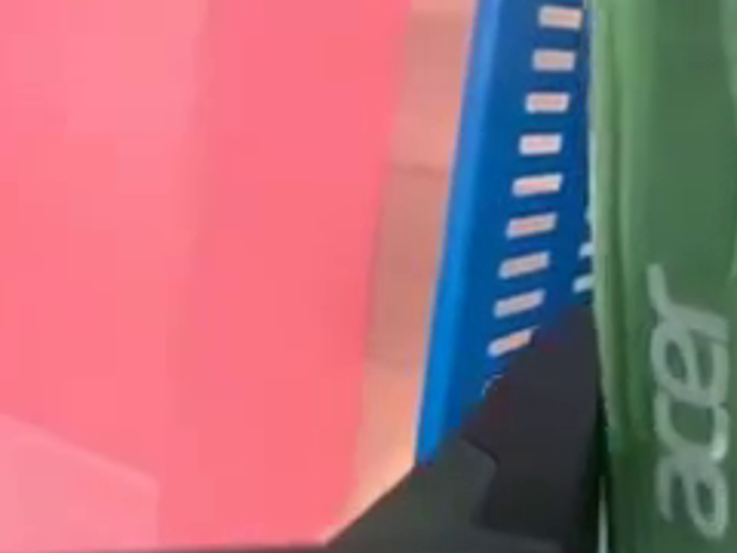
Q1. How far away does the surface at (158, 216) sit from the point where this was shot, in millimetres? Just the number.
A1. 277

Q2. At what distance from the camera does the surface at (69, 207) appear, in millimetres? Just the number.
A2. 296

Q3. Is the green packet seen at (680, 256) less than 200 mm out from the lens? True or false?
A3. True.

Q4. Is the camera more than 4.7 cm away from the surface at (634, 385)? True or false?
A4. True.

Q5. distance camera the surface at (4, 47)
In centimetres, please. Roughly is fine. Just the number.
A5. 30

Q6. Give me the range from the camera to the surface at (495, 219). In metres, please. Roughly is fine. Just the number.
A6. 0.16

